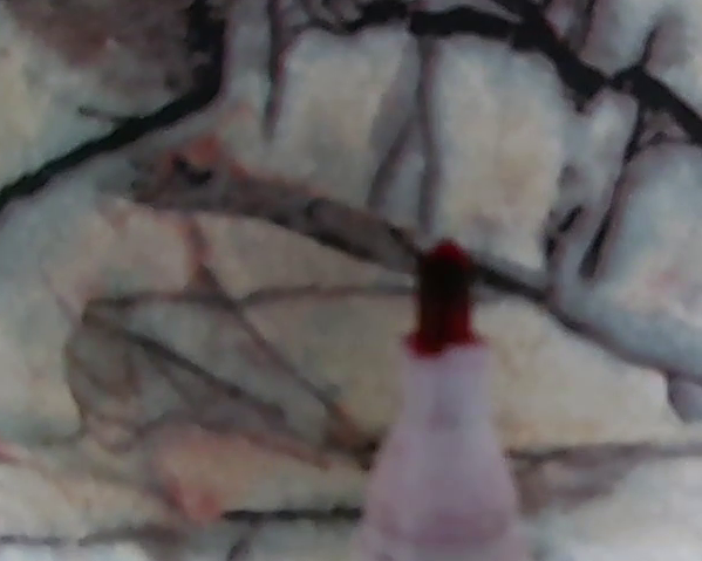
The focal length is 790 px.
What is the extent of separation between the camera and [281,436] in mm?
119

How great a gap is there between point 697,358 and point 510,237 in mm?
35

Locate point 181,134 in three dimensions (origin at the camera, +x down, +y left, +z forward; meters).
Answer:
(-0.022, 0.026, 0.117)

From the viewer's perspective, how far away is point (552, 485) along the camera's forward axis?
11.6 cm

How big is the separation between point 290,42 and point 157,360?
53 millimetres

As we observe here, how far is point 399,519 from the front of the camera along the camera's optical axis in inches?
2.33

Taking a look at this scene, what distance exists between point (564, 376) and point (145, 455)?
6.7cm

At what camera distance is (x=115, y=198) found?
119 millimetres

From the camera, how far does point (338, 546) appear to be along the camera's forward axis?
0.394 feet

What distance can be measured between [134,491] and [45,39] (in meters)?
0.076

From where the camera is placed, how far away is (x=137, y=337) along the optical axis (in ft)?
0.396

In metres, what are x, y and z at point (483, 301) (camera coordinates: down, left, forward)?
(0.003, -0.019, 0.114)

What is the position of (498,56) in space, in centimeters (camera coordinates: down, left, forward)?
(-3.3, -2.1, 11.1)

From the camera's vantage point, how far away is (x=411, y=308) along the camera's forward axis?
0.116m

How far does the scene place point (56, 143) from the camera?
0.392 ft

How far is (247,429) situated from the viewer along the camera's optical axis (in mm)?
120

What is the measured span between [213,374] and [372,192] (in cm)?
3.7
